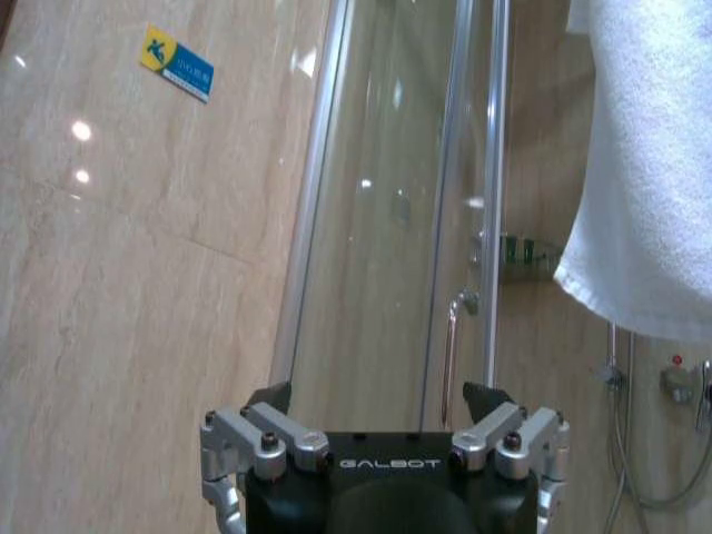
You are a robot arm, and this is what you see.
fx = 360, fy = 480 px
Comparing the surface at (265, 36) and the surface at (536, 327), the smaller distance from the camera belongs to the surface at (265, 36).
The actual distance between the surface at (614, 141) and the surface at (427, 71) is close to 0.332 m.
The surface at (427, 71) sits 0.634 m from the camera.
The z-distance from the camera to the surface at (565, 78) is 1.336 m.
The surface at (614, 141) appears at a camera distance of 0.386 m.
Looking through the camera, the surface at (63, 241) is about 0.566 m away.
